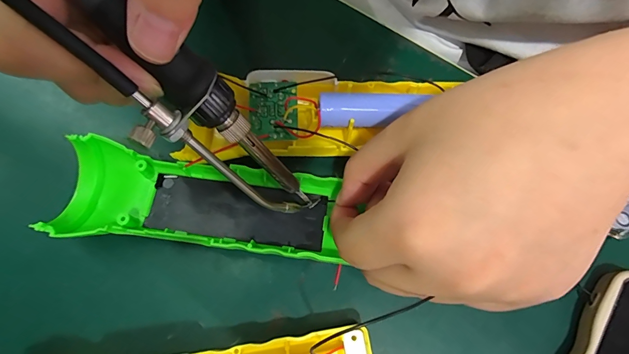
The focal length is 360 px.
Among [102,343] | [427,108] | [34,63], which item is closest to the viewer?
[34,63]

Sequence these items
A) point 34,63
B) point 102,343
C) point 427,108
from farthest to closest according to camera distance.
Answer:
1. point 102,343
2. point 427,108
3. point 34,63

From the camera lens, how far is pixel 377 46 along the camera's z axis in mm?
234

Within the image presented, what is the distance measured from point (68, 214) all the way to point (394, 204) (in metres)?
0.174

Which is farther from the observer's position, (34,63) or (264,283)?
(264,283)

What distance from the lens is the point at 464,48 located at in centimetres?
25.4

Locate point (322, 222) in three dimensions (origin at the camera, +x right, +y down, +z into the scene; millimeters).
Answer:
(4, 24, 191)

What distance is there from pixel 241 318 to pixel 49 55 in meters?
0.136

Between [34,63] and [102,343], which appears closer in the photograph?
[34,63]

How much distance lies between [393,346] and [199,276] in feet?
0.337

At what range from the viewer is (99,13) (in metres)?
0.110

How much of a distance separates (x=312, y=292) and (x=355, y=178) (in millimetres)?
66

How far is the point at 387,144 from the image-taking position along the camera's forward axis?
144 millimetres

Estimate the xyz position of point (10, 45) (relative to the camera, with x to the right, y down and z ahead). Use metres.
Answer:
(-0.083, -0.036, 0.098)

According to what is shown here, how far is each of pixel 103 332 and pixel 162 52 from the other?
0.146 m

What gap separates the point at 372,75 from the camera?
0.227 metres

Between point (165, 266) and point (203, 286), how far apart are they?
0.024 metres

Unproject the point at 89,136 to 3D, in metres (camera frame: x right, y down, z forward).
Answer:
(-0.117, -0.021, 0.186)

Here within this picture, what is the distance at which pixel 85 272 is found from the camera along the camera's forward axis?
0.191 metres

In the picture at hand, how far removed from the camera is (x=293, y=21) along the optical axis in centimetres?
25.1

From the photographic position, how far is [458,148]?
11.1 cm

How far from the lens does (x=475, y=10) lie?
21.3 cm

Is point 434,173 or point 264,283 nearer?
point 434,173
